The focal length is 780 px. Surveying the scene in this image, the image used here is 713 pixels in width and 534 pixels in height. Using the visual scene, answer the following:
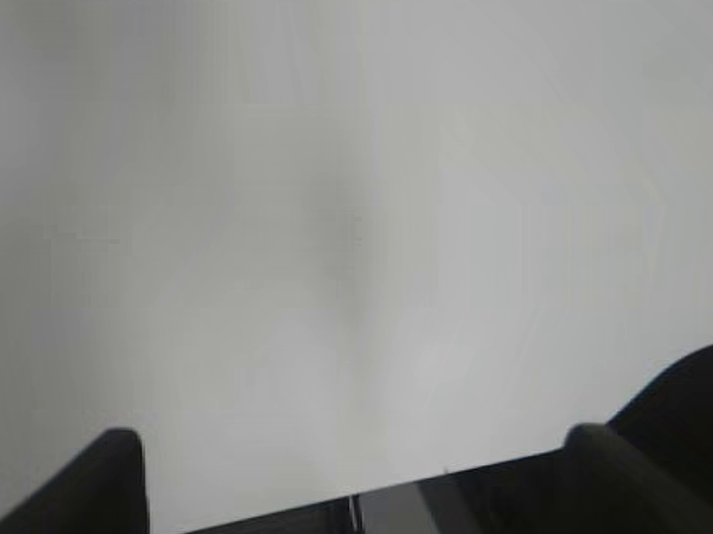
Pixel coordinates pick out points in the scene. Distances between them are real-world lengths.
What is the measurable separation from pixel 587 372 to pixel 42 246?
0.18 metres

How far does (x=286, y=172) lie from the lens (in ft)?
0.82

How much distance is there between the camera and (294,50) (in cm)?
24.5

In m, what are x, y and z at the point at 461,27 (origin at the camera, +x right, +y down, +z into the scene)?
(0.033, -0.075, 0.247)

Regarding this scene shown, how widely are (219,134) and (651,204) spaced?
0.14 m

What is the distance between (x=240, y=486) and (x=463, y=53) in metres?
0.16

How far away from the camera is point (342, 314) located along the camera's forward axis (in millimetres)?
256

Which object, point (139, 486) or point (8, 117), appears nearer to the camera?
point (139, 486)

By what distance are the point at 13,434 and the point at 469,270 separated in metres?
0.16

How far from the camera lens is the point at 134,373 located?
0.833ft

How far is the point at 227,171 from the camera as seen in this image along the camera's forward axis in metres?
0.25

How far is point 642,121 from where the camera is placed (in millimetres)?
255

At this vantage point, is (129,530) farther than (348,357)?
No

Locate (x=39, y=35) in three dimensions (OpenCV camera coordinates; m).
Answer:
(-0.097, -0.071, 0.239)

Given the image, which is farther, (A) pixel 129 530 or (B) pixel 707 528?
(A) pixel 129 530

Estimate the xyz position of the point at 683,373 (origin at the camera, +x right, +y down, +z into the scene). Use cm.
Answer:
(10.8, 3.5, 26.6)

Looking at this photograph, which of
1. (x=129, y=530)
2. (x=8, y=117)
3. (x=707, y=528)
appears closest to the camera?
(x=707, y=528)

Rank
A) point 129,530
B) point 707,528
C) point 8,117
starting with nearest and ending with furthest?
point 707,528
point 129,530
point 8,117

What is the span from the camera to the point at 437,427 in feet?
0.86

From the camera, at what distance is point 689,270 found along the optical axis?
0.860 feet

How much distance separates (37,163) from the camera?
0.24 meters

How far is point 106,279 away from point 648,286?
0.18 metres
